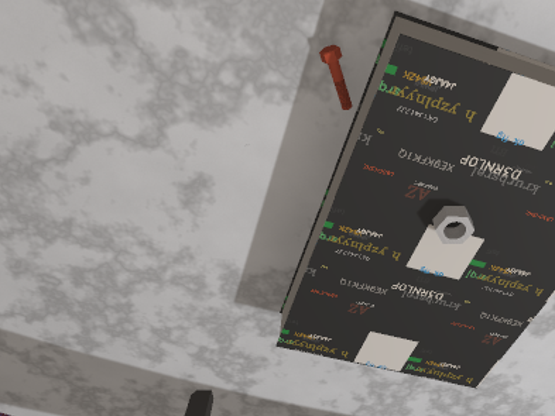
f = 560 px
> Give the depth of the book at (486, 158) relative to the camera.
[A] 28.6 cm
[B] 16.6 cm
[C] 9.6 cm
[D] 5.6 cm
A
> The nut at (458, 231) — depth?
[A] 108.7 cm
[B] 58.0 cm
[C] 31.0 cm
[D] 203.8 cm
C
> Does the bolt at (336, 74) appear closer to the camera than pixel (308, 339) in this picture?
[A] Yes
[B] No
A
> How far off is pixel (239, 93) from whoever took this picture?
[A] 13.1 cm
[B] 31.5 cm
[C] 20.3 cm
B
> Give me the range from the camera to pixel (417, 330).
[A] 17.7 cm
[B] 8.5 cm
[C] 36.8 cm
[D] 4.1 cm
C
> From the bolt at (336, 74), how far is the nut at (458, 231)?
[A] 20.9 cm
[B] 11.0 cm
B
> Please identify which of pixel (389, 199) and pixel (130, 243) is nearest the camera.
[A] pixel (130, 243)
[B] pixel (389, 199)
B
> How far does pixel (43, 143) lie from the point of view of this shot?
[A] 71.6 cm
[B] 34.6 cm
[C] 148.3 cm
B
